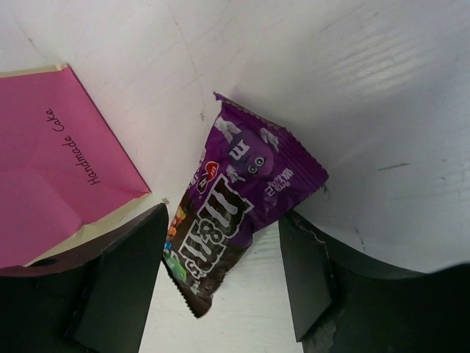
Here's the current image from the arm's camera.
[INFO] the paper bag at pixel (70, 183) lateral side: left
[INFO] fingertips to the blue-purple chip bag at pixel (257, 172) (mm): 39
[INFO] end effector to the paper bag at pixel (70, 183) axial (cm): 2.7
